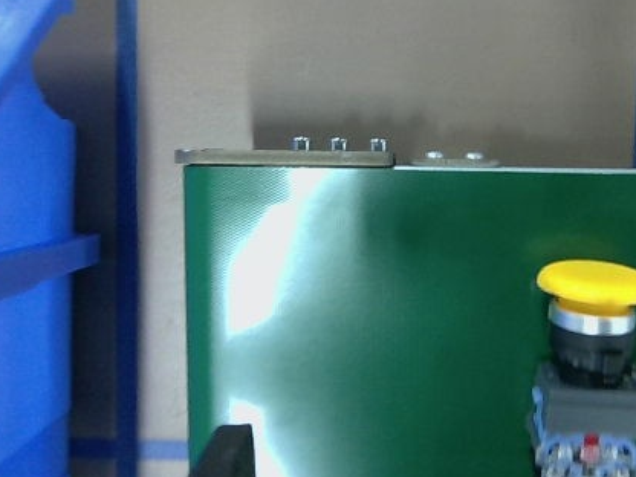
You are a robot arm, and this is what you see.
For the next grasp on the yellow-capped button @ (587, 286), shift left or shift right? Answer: Right.
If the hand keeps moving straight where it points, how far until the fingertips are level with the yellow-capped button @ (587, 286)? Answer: Approximately 9.6 cm.
